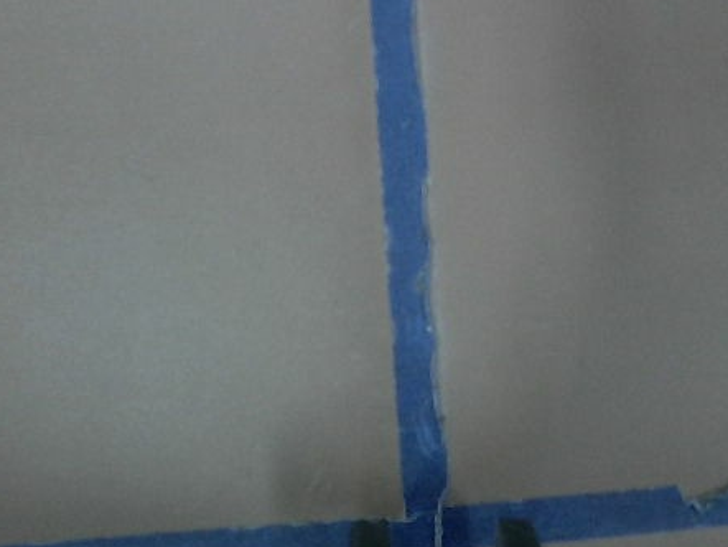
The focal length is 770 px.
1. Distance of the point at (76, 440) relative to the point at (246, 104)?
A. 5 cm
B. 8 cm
B
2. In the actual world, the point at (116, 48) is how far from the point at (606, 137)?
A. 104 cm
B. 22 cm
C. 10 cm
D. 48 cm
C
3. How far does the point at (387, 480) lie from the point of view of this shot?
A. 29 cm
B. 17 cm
B
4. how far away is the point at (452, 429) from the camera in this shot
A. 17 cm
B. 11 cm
A
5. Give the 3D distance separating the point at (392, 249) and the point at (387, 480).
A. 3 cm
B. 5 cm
B
